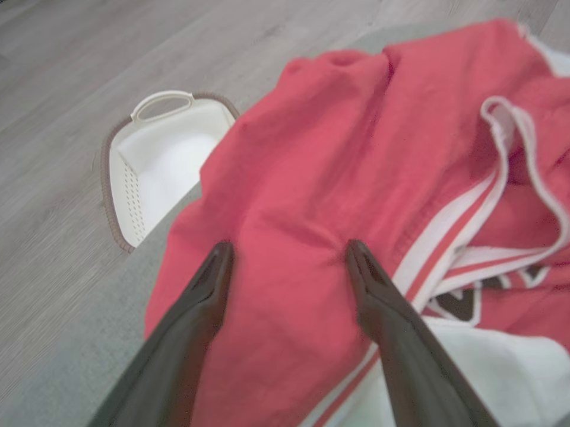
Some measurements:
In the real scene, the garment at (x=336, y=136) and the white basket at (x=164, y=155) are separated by 50.3 centimetres, point to point.
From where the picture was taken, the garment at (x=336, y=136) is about 11.8 centimetres away.
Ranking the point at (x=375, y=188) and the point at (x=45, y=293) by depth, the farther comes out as the point at (x=45, y=293).
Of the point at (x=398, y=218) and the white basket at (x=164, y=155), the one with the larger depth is the white basket at (x=164, y=155).
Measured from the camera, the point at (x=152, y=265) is 16.0 centimetres away.
